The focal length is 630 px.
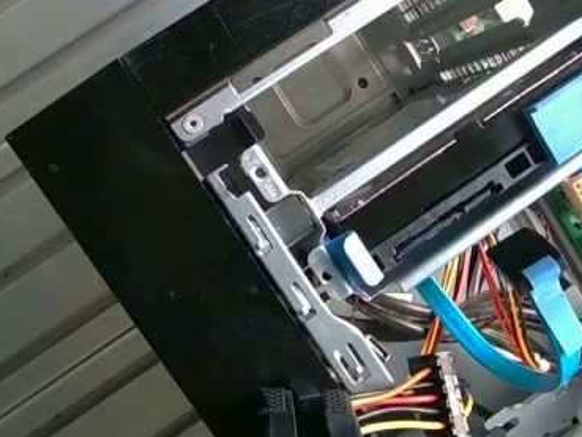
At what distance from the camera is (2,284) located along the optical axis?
12.76 inches

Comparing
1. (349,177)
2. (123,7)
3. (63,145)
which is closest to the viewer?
(63,145)

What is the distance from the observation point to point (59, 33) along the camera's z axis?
1.033ft

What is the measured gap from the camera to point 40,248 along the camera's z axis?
32.5cm

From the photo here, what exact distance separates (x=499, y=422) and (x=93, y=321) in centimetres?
21.1

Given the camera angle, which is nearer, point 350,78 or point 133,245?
point 133,245

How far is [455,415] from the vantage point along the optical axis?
7.07 inches

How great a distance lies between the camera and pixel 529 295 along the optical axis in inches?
6.37

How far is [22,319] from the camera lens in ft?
1.074

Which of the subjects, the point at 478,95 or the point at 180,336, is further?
the point at 478,95

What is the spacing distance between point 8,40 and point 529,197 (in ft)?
0.860

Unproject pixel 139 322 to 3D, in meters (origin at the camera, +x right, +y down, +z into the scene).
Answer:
(-0.039, 0.027, 0.162)

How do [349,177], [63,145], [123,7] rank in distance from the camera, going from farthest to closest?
[123,7] → [349,177] → [63,145]

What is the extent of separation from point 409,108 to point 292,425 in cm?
19.7

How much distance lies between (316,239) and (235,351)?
0.041 metres

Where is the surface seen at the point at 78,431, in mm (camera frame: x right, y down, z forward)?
(-114, 114, 338)

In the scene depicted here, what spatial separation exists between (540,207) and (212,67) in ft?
0.842

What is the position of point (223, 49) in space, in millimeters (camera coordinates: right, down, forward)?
(-17, -43, 157)

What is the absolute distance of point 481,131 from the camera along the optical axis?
193 mm

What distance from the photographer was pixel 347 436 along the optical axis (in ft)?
0.424

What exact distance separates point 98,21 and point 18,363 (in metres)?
0.186

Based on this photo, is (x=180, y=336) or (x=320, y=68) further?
(x=320, y=68)

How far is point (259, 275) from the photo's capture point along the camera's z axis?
0.542 feet
